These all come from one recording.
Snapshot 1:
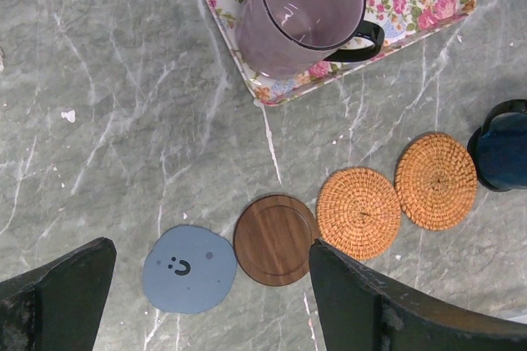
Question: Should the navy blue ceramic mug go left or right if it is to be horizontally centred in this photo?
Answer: left

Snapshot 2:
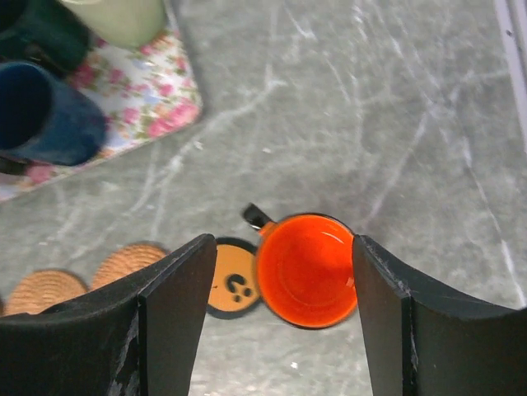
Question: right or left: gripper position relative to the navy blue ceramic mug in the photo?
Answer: right

